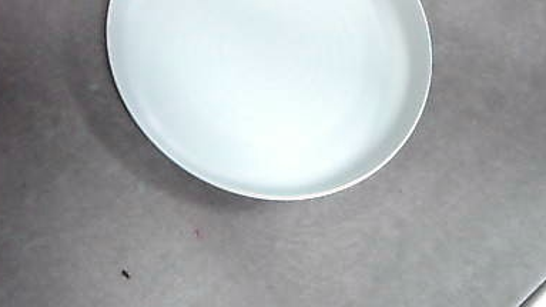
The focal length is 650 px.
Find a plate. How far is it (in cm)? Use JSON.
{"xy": [271, 37], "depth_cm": 38.3}
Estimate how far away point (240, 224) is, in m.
0.356
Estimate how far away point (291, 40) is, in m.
0.385
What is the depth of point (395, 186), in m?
0.379
